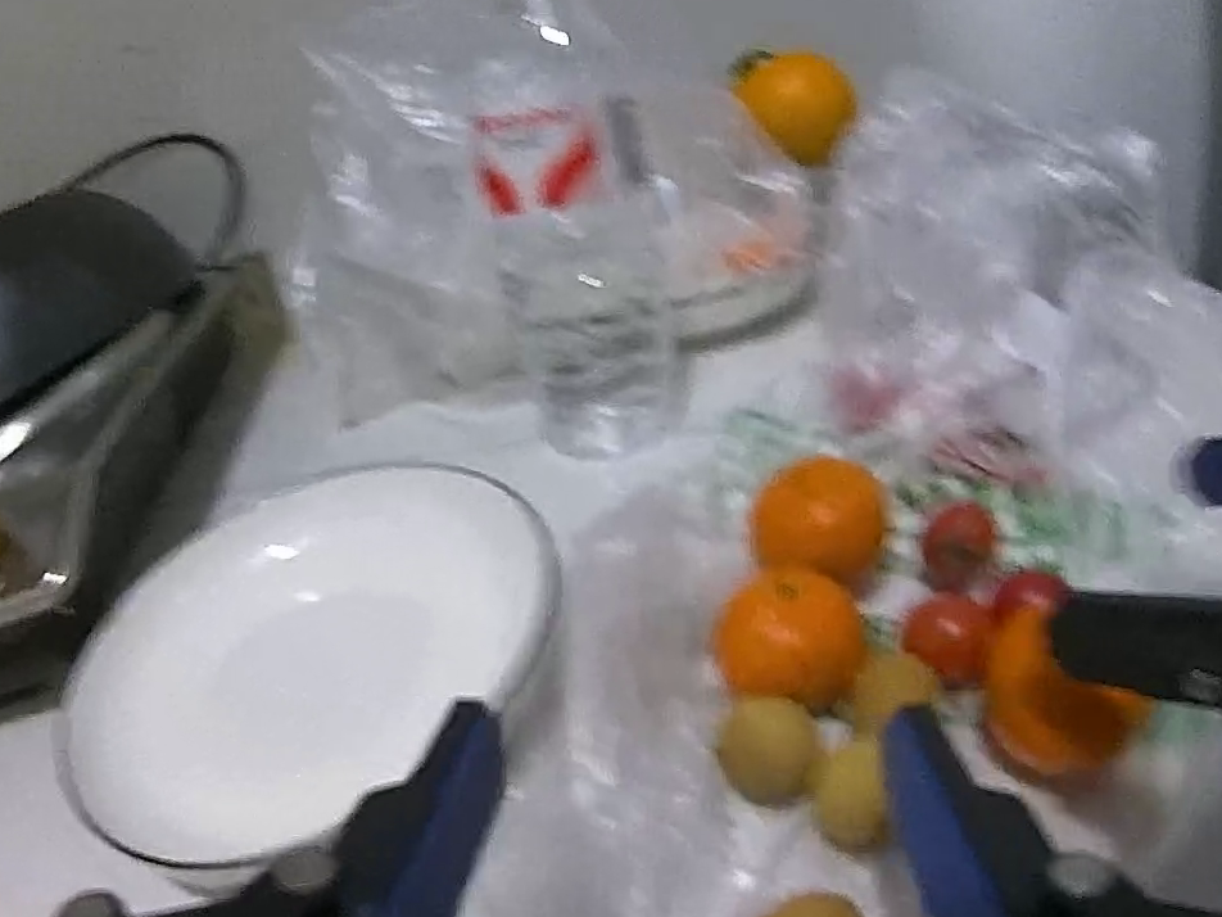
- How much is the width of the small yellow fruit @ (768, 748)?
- 2.4 cm, roughly.
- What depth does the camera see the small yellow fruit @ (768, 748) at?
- Roughly 17.5 cm from the viewpoint.
